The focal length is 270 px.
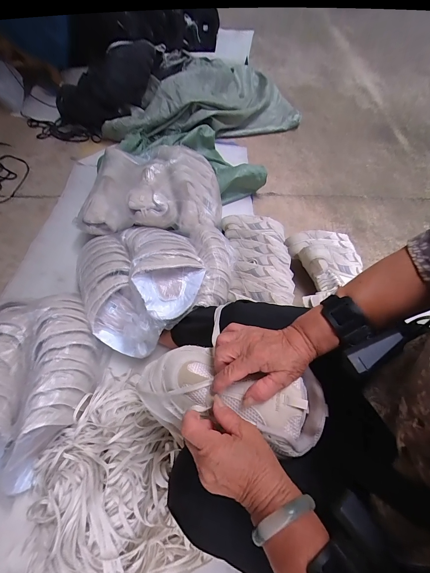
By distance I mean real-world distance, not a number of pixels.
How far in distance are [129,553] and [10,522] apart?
0.292 meters

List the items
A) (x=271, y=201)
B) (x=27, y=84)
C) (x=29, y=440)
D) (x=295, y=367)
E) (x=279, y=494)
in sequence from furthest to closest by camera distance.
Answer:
(x=27, y=84)
(x=271, y=201)
(x=29, y=440)
(x=295, y=367)
(x=279, y=494)

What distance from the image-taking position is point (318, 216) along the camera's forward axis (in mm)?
1161

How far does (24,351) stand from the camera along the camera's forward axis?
64.0cm

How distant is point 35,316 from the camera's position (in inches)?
27.02

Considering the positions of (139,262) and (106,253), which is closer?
(139,262)

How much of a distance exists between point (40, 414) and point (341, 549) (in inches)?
22.27

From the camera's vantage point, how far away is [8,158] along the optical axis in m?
1.235

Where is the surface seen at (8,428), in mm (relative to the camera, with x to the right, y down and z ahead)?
(-421, 288, 553)

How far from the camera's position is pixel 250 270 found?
2.704ft

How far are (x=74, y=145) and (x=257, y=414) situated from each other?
59.47 inches

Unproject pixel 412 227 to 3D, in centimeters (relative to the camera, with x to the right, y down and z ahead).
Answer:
(80.9, -24.3, 111.5)

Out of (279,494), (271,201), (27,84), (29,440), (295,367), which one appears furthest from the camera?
(27,84)

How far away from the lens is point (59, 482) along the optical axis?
53.4 cm

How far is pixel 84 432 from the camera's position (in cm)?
61.4

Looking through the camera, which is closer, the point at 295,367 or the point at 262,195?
the point at 295,367

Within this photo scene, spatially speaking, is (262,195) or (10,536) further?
(262,195)

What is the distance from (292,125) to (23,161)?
1449 mm

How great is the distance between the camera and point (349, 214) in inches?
45.37

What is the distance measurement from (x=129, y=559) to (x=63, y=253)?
33.09 inches

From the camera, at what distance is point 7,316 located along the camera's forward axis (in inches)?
25.93

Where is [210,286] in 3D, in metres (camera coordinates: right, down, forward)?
(-0.012, 0.000, 0.715)

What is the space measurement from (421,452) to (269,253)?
647 mm
